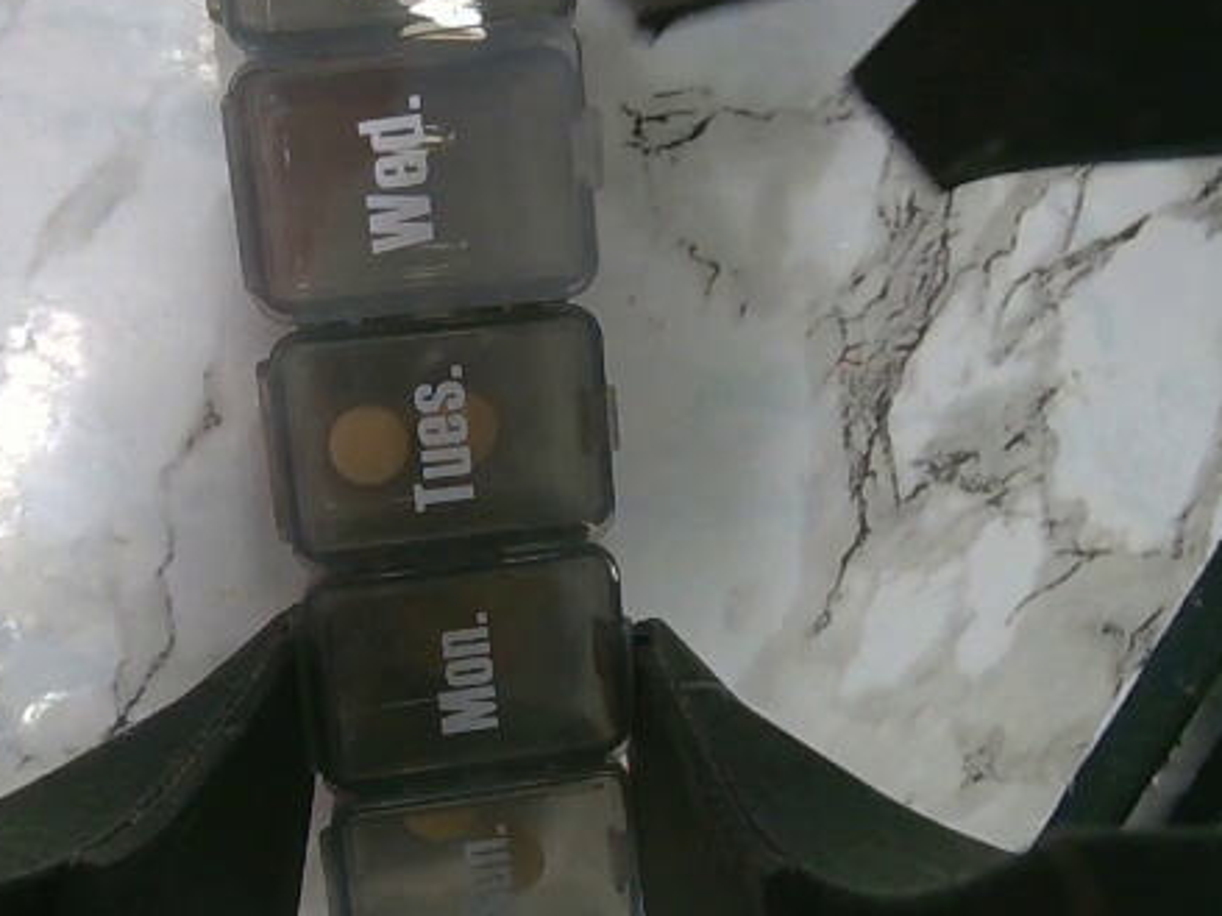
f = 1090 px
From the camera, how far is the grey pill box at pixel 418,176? 11.9 centimetres
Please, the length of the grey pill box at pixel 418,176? 4.0 centimetres
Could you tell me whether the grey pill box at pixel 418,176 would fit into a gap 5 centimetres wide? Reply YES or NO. YES
